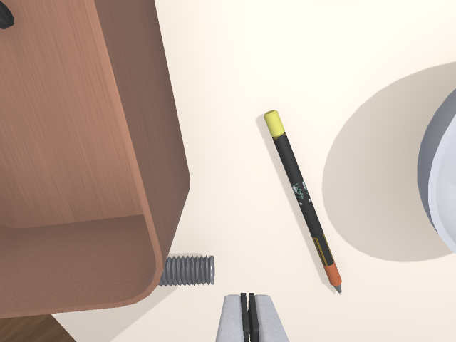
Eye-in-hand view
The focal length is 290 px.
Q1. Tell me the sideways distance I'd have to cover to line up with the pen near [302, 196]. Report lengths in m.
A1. 0.032 m right

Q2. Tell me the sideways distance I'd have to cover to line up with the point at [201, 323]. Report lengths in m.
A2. 0.024 m left

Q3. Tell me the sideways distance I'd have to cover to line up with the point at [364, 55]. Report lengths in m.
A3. 0.055 m right

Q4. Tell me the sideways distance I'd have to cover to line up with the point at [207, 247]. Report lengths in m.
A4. 0.019 m left

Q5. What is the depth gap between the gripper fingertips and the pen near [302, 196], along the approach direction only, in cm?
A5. 4.6 cm

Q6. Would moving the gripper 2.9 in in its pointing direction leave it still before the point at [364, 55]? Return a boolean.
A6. false

